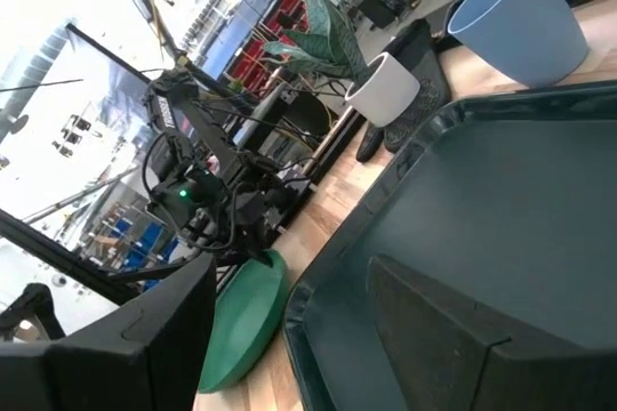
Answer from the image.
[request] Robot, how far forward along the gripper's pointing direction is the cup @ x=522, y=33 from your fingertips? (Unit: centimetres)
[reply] 27.3
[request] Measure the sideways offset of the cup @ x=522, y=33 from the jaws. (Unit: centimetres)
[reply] 22.9 right
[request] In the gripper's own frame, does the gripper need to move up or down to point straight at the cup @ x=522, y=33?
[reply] up
